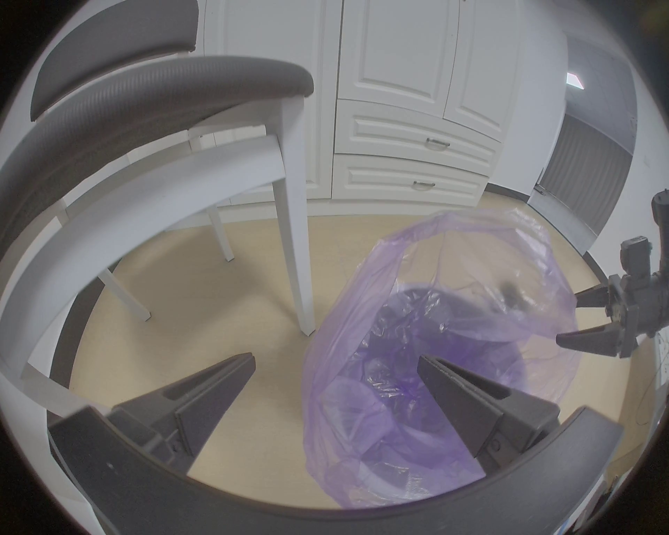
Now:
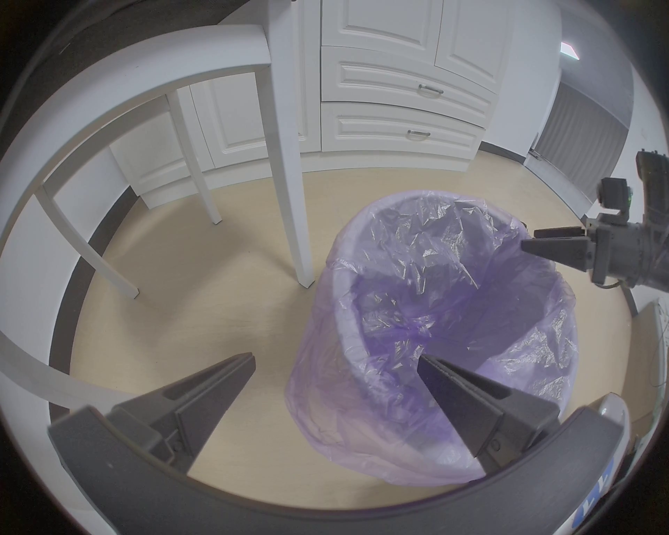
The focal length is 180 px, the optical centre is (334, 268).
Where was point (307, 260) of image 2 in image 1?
[310, 316]
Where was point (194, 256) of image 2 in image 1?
[206, 291]
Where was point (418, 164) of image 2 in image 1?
[422, 212]
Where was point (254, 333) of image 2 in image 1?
[258, 372]
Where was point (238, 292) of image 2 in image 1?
[245, 333]
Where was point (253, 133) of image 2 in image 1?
[270, 179]
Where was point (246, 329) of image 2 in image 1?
hidden
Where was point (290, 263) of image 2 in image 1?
[294, 311]
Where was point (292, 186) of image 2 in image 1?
[301, 267]
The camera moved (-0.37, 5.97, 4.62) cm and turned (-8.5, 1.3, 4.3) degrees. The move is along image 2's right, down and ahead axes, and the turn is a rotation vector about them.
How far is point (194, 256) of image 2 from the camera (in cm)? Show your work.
Same point in image 1: (206, 291)
Lens distortion: too large to triangulate
Depth ≈ 41.5 cm
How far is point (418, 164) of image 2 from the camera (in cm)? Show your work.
Same point in image 1: (422, 212)
Lens distortion: too large to triangulate
Depth ≈ 72.6 cm
